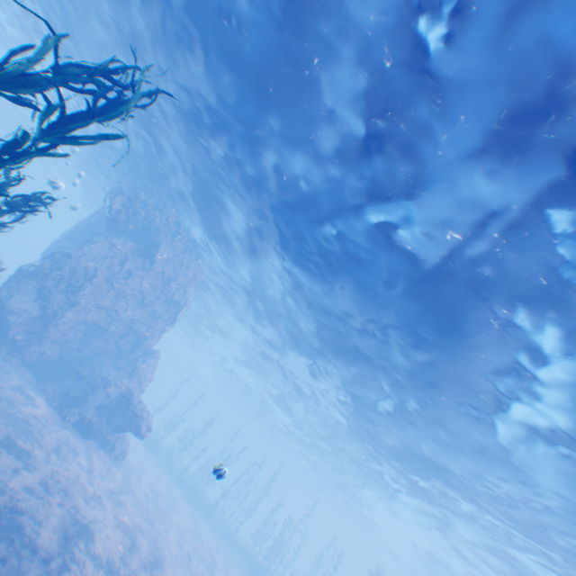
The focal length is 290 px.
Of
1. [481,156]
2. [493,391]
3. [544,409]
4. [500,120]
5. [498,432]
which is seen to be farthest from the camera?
[498,432]

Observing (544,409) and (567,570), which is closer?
(544,409)

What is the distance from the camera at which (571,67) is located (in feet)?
18.2

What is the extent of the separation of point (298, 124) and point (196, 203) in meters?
10.7

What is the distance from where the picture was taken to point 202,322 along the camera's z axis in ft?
119

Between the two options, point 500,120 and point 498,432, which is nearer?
point 500,120

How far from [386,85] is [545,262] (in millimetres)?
6406

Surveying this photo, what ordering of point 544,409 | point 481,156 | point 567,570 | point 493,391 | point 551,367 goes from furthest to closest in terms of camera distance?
1. point 567,570
2. point 493,391
3. point 544,409
4. point 551,367
5. point 481,156

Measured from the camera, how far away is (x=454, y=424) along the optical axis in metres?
14.6

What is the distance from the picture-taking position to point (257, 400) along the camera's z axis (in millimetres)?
41719

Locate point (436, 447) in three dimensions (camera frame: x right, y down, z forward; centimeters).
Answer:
(878, 941, 1697)

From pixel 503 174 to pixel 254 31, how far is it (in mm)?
8753

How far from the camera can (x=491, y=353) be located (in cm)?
1058

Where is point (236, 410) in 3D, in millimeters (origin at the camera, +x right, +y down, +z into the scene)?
(-11242, 26687, 62562)

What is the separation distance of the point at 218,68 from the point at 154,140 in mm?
8515

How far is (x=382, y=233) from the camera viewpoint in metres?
10.7

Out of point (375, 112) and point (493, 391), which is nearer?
point (375, 112)

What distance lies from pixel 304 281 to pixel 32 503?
12887 mm

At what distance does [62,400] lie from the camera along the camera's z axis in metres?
15.7

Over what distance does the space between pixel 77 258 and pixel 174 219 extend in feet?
23.6

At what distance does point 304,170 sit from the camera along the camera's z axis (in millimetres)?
11336

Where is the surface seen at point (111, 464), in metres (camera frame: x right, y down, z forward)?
(-9.74, 9.74, 15.87)

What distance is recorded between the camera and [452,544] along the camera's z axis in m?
24.6
